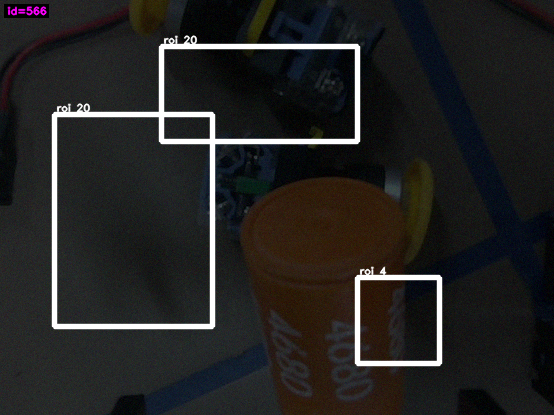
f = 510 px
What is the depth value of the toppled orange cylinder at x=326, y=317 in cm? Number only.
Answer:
13.4
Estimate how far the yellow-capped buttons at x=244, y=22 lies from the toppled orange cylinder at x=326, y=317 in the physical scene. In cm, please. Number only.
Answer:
9.2
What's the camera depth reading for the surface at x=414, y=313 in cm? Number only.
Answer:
20.9
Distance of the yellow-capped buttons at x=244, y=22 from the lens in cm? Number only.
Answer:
15.6
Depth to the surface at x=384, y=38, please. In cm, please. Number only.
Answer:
19.6
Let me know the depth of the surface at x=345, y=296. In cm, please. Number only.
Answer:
13.1
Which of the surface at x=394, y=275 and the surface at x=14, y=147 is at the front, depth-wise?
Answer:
surface at x=394, y=275
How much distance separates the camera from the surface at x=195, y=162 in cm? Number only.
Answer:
19.8
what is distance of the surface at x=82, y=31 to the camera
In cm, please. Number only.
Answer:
18.8
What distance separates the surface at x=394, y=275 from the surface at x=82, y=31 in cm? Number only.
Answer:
14.3
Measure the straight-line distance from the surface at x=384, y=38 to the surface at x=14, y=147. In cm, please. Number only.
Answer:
14.7
